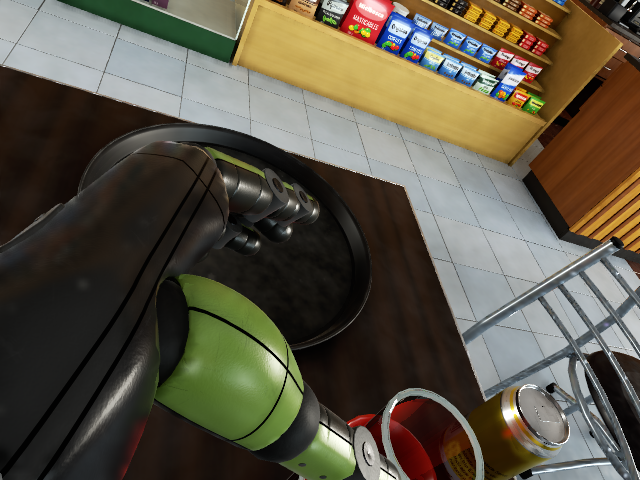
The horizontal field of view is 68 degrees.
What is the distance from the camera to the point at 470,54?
282.4 cm

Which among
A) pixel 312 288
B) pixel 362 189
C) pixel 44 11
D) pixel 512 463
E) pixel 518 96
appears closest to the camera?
pixel 512 463

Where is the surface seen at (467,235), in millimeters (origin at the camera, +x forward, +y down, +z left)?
(2363, -22, -732)

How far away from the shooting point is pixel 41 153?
1.720ft

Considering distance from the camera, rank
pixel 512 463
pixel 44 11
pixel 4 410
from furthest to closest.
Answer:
pixel 44 11 > pixel 512 463 > pixel 4 410

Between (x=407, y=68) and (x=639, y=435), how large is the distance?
2064mm

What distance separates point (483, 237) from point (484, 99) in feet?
3.018

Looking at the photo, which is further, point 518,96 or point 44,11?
point 518,96

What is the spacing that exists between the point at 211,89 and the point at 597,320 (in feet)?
7.185

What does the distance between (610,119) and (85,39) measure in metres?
2.709

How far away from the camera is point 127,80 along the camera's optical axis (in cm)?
197.7

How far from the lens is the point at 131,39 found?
2.200 m

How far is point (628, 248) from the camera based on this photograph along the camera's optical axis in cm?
292.9

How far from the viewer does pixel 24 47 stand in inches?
71.95

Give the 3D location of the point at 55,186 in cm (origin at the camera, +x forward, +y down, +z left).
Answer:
(50.3, -5.7, 27.9)

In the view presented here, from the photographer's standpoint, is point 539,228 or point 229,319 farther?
point 539,228

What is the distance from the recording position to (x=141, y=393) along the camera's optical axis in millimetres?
82

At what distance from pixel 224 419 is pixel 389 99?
2.812 m

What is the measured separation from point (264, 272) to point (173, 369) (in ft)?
1.484

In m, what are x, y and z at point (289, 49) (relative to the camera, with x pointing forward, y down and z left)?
(2.459, -0.983, 0.157)

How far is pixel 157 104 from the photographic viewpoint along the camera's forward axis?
1.959 meters

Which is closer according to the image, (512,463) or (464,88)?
(512,463)

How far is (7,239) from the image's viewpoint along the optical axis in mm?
439
